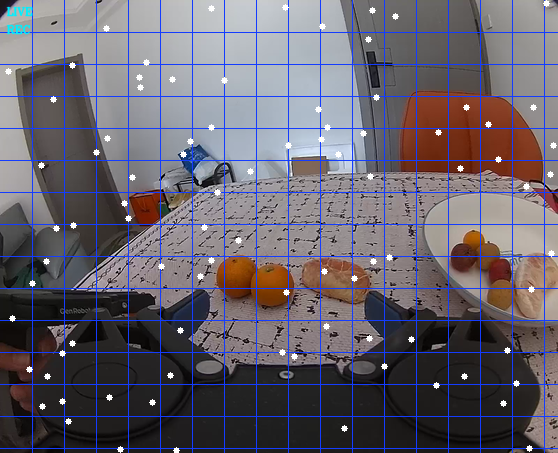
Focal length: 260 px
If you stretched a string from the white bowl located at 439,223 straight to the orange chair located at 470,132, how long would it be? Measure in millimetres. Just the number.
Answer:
584
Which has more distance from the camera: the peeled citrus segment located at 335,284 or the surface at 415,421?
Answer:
peeled citrus segment located at 335,284
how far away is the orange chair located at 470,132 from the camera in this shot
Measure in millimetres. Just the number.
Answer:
581
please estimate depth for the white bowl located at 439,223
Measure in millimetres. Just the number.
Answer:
236
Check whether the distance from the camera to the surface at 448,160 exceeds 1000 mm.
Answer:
Nope
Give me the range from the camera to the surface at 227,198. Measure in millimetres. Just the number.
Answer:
495
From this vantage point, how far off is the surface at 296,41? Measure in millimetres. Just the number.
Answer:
1349
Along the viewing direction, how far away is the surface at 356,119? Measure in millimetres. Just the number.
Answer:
1508
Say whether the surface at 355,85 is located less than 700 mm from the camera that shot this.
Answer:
Nope
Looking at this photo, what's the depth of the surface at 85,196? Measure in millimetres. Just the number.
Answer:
2004
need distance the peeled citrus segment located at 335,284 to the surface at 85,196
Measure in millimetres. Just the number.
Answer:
2732
